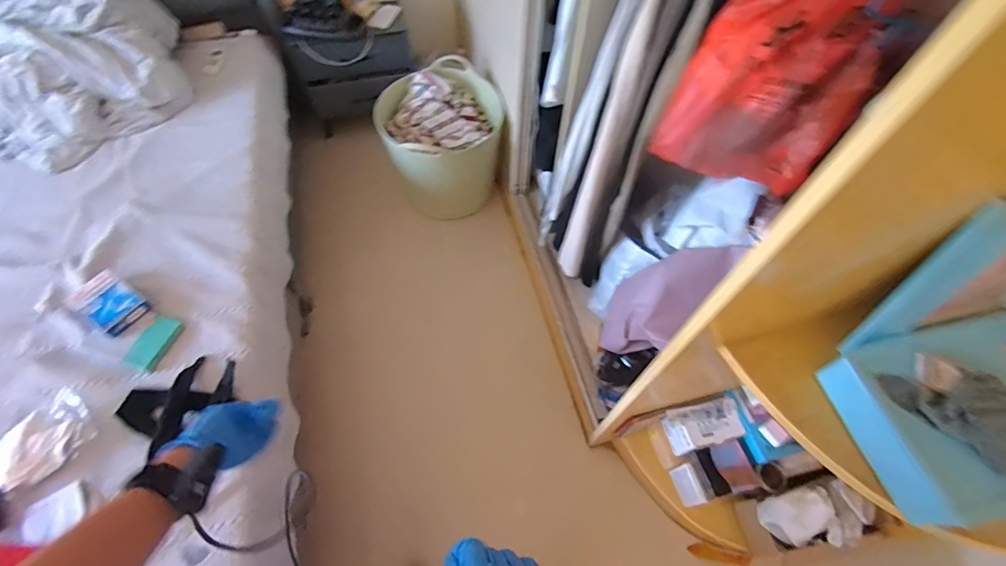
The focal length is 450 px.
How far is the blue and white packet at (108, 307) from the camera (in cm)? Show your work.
Endpoints: (83, 284), (133, 324)
True span: about 15.0 cm
Span in the image = sqrt((133 - 83)^2 + (324 - 284)^2) = 64 px
Depth = focal length * true span / span in the image = 450 * 15.0 / 64 = 105.5 cm
